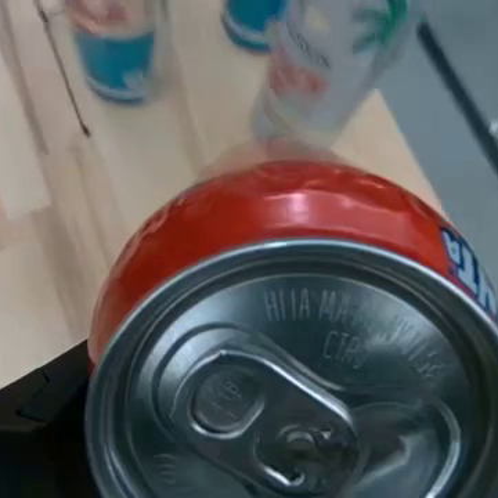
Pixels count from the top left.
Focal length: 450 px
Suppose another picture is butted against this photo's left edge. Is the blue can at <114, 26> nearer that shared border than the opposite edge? yes
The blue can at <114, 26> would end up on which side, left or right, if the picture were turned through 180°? right
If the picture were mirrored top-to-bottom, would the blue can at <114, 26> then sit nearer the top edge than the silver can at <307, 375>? no
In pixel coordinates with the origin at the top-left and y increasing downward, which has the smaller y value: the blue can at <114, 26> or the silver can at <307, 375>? the blue can
